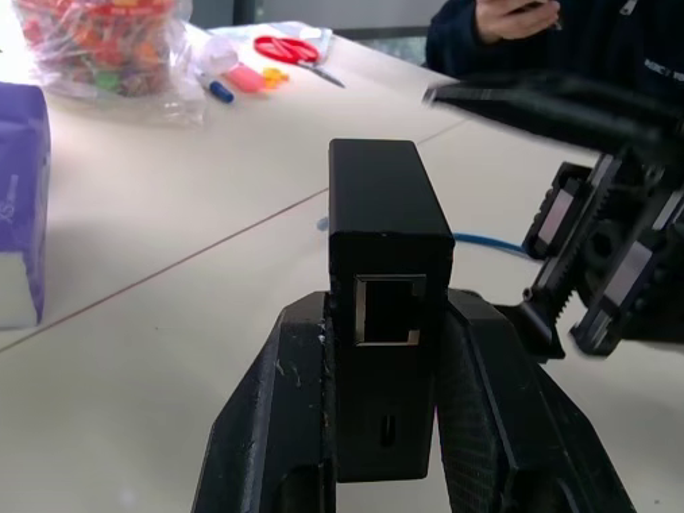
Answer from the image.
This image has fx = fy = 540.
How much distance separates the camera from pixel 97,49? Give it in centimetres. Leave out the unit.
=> 38.6
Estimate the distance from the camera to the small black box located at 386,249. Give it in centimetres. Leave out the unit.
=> 8.4
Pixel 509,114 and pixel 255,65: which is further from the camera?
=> pixel 255,65
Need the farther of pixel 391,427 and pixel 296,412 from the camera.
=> pixel 391,427
